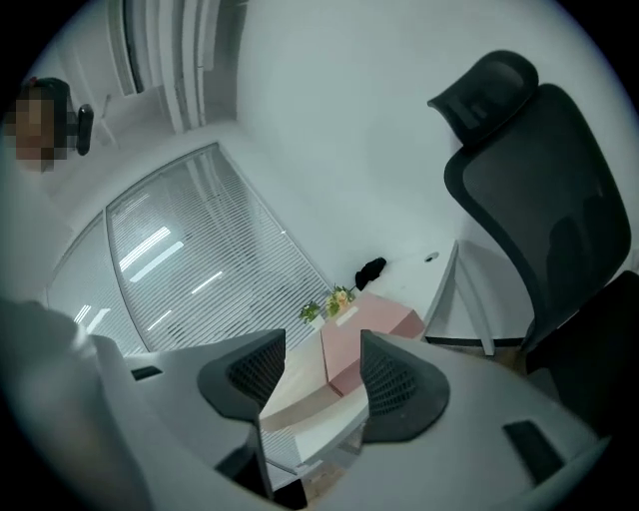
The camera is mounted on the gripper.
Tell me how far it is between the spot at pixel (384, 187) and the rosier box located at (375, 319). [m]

Roughly 0.554 m in a straight line.

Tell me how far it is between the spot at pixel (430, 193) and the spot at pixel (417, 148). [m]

Roughly 0.174 m in a straight line.

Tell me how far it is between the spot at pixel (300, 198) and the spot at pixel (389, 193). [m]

Roughly 0.637 m in a straight line.

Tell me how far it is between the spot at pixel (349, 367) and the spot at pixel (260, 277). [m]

Roughly 0.705 m in a straight line.

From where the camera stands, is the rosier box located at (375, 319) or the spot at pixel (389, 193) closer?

Should be the rosier box located at (375, 319).

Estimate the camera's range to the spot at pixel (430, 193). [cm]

47.8 cm, roughly.

